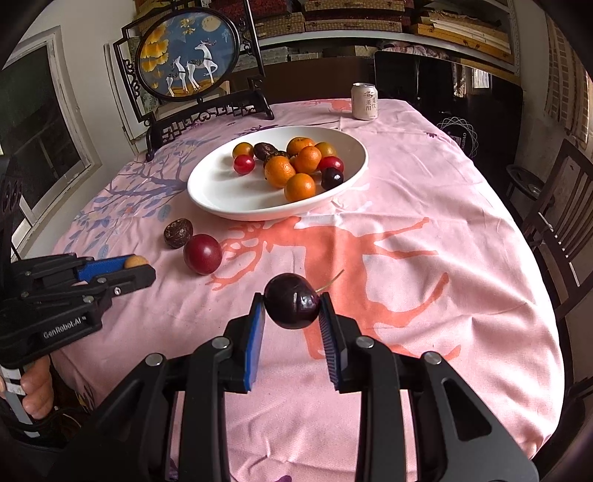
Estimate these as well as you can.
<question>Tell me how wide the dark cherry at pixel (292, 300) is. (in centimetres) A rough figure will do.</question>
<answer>3 cm</answer>
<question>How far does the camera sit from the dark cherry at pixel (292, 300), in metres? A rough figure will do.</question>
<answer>0.11 m</answer>
